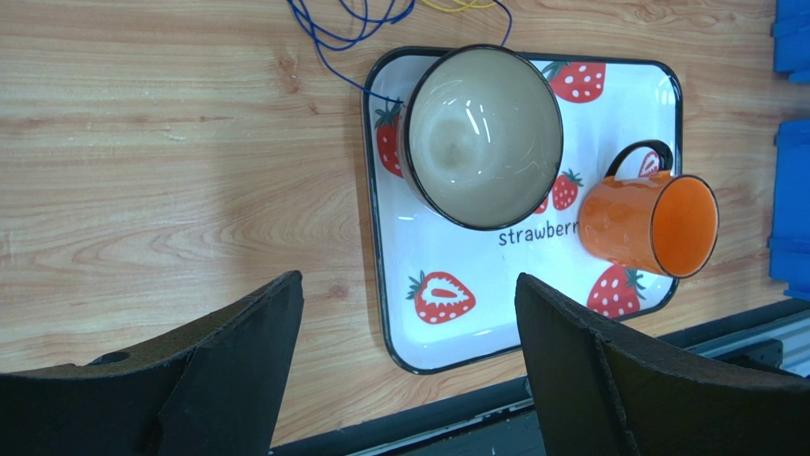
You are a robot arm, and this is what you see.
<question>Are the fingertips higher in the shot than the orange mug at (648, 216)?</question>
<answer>no</answer>
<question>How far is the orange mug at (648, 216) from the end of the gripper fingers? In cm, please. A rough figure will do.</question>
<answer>27</answer>
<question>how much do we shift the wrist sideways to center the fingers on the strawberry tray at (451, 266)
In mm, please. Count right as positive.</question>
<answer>35</answer>
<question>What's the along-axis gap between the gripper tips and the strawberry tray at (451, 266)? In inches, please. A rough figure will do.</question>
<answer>5</answer>
